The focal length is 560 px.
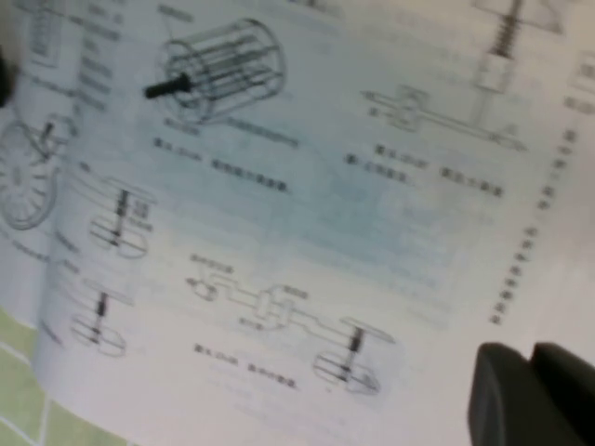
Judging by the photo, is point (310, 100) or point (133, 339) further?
point (133, 339)

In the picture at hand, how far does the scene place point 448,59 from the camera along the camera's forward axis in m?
0.14

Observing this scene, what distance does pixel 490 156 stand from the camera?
0.476ft

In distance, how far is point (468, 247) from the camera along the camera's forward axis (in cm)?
15.1

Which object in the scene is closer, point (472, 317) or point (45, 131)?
point (472, 317)

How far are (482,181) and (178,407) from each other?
0.12 metres

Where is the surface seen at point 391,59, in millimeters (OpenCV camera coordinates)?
(25, -46, 147)

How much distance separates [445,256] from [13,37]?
16.2cm

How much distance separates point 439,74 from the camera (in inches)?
5.72

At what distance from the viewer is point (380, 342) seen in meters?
0.16

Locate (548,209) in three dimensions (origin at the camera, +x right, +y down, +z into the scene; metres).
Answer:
(0.064, -0.007, 0.144)

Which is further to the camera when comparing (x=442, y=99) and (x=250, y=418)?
(x=250, y=418)

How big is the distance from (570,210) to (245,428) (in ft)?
0.38

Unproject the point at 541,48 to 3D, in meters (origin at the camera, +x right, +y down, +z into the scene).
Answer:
(0.060, -0.045, 0.138)

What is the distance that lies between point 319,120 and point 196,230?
50mm

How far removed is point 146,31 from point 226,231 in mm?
62

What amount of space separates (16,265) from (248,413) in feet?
0.34

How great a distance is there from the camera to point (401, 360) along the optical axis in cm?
16.3

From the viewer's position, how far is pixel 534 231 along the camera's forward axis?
5.73 inches

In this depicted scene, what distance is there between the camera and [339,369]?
0.17 metres

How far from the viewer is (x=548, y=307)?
14.8cm
